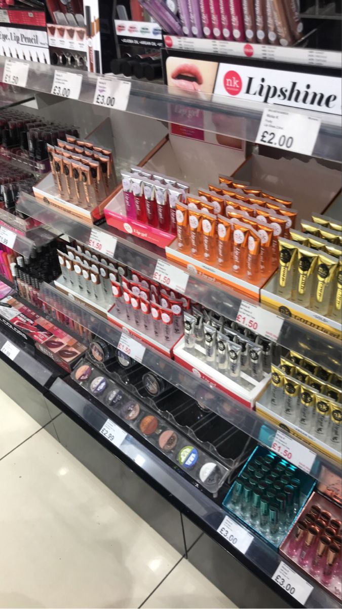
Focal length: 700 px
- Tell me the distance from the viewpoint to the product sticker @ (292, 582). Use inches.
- 40.1 in
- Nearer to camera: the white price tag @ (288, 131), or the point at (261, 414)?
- the white price tag @ (288, 131)
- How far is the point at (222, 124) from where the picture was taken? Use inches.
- 31.5 in
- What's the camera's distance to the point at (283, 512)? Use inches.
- 42.3 in
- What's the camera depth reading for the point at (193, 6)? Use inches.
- 31.5 in
